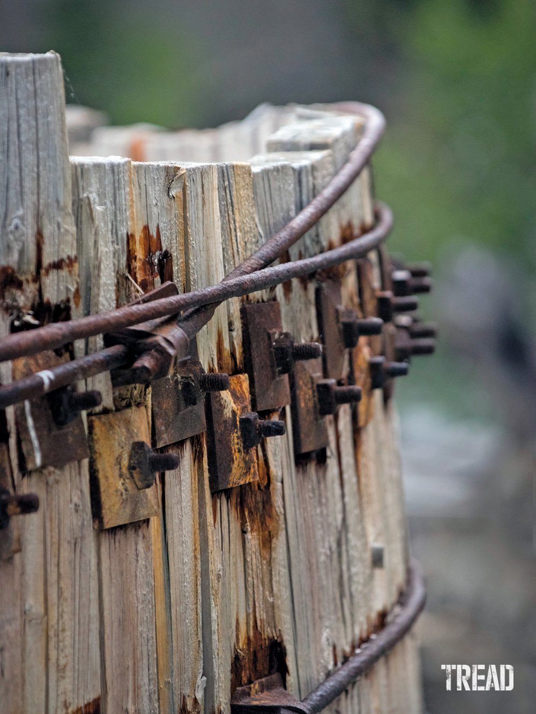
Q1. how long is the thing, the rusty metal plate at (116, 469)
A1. ~99 millimetres

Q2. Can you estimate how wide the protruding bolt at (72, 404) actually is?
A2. ~24 millimetres

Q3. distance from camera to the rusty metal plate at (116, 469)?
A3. ~1117 millimetres

